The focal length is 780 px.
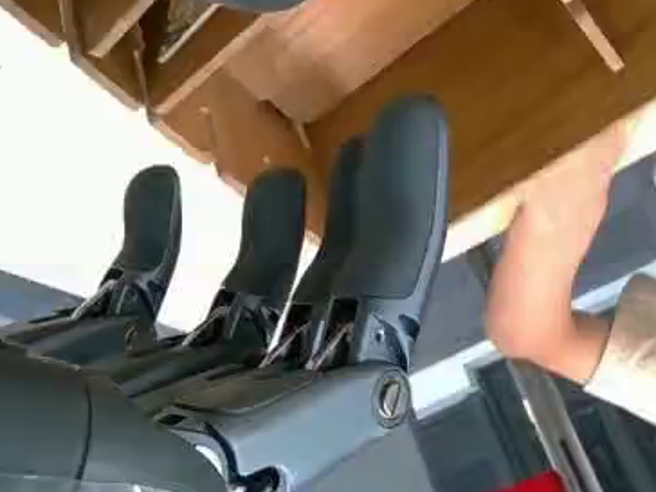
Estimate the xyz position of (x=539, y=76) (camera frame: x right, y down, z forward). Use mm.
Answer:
(60, -48, 219)

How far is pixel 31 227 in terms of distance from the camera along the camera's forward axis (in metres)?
0.400

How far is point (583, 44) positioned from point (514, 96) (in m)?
0.023

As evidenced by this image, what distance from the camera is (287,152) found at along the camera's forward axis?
25.4 centimetres

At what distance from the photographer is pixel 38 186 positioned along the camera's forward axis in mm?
368

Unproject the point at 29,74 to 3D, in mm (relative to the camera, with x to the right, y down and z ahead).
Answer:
(-113, -65, 291)

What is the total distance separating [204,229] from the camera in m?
0.459

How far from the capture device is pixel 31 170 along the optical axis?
354mm

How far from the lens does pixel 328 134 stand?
0.262 m

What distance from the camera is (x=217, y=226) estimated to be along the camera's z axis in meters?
0.461

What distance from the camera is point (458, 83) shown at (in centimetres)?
23.5

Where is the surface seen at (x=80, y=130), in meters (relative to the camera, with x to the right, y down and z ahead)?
(-0.108, -0.051, 0.339)

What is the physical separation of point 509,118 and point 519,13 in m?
0.033

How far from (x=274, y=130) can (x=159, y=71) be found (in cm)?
5.7

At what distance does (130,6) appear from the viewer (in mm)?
183

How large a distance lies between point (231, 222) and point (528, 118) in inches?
10.66
